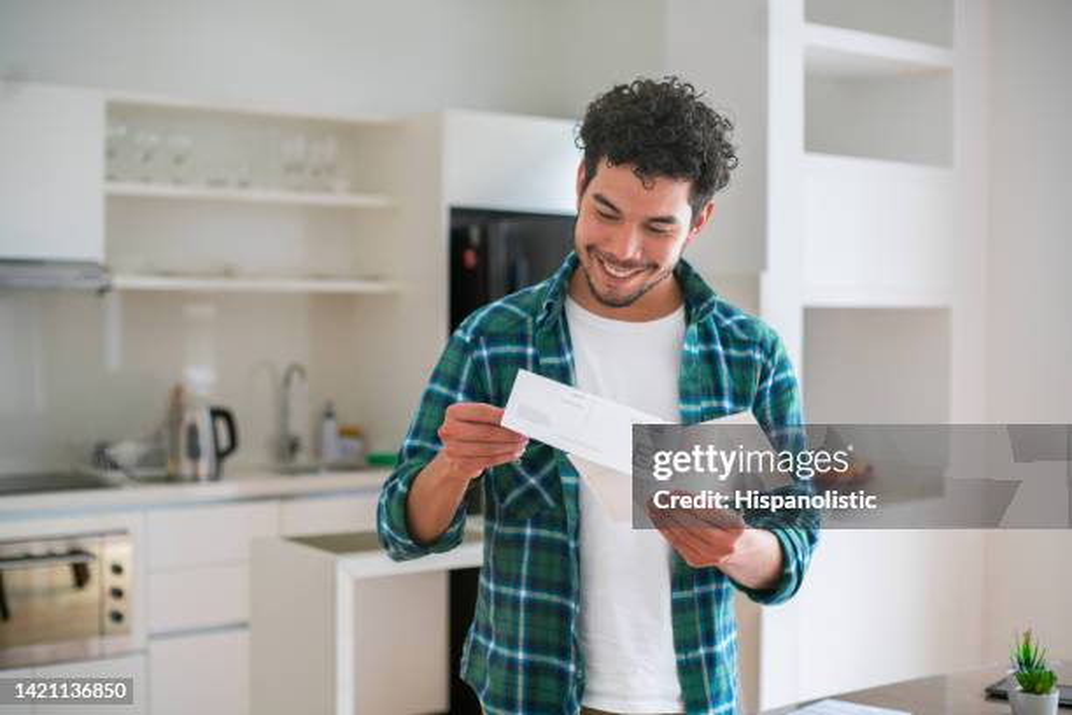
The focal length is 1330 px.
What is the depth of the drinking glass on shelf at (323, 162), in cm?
476.2
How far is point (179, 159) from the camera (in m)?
4.543
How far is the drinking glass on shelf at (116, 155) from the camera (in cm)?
441.4
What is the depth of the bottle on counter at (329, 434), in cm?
494.1
